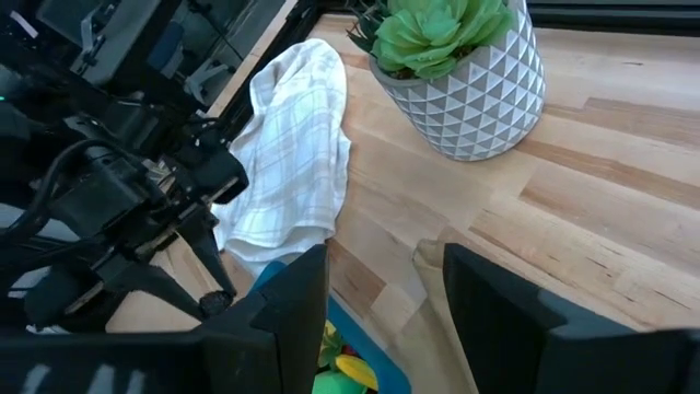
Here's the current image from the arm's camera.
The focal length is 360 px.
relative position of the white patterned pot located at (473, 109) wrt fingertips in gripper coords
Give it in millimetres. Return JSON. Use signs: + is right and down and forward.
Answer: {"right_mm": 83, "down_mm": -21, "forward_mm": 199}
